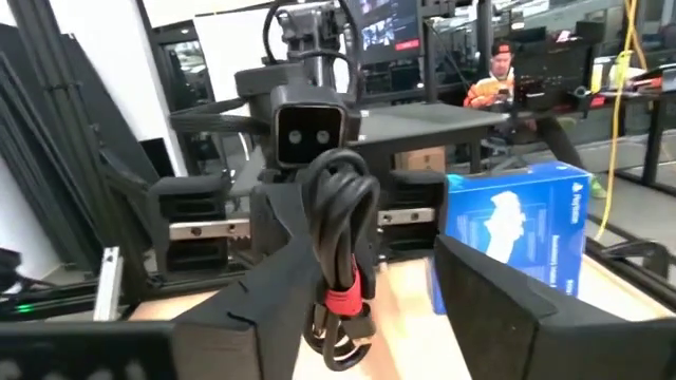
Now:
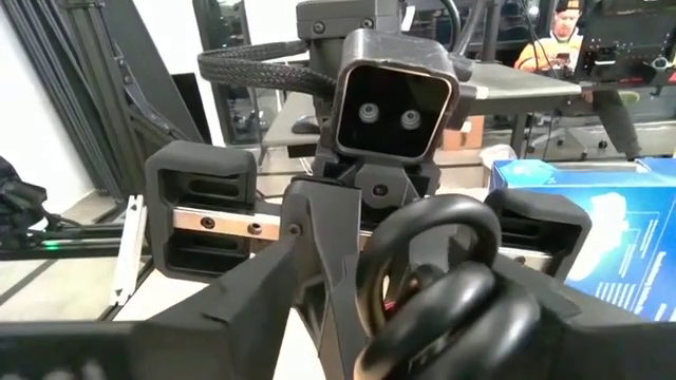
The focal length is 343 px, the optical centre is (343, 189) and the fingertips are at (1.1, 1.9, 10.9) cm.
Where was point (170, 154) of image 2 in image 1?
[165, 184]
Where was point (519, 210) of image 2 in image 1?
[403, 180]
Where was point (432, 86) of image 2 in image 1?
[331, 113]
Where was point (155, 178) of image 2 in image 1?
[156, 201]
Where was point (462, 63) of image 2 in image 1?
[346, 97]
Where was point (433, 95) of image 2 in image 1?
[333, 119]
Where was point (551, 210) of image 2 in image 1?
[424, 177]
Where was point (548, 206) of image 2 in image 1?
[422, 176]
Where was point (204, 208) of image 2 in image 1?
[191, 221]
